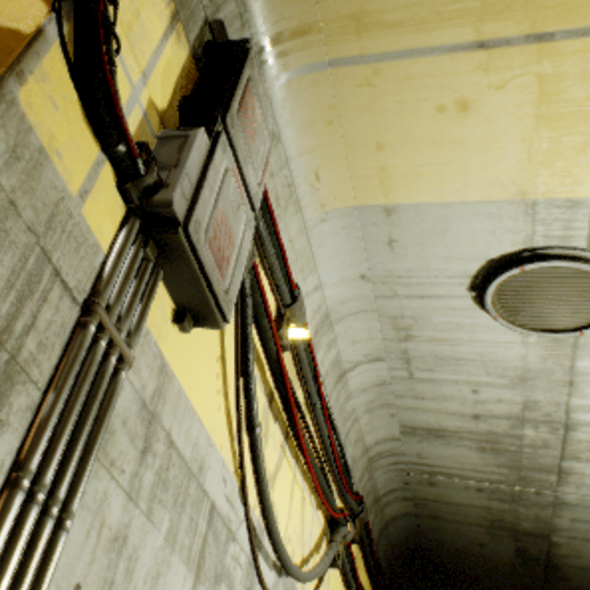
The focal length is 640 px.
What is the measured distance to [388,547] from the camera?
322 inches

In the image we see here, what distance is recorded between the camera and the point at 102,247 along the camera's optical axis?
1.89m

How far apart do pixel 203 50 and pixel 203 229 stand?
0.95 metres

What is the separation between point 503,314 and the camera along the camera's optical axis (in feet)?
15.2

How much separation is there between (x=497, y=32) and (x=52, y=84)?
2256 millimetres

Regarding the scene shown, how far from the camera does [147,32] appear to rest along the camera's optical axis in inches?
83.9

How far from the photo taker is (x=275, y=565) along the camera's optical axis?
150 inches

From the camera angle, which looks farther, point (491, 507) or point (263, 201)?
point (491, 507)

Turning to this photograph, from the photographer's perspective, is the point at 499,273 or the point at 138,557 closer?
the point at 138,557

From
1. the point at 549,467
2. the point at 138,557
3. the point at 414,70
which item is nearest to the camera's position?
the point at 138,557

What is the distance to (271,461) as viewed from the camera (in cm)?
372

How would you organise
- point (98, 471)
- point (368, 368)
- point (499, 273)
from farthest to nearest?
point (368, 368) → point (499, 273) → point (98, 471)

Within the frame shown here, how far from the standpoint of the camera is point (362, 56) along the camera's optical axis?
3.21 m

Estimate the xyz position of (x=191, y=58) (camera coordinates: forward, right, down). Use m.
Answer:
(2.53, -0.43, -1.00)

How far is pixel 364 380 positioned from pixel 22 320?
4300mm

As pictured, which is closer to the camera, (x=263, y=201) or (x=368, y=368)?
(x=263, y=201)

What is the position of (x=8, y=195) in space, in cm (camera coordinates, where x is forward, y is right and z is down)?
(144, -70, -24)

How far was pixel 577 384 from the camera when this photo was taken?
17.2ft

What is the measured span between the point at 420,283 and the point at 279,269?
1367mm

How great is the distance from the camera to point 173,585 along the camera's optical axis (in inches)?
97.5

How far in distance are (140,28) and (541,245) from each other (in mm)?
2921

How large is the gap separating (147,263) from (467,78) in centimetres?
202

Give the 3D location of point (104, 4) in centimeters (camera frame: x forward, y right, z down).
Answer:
(171, -56, -86)
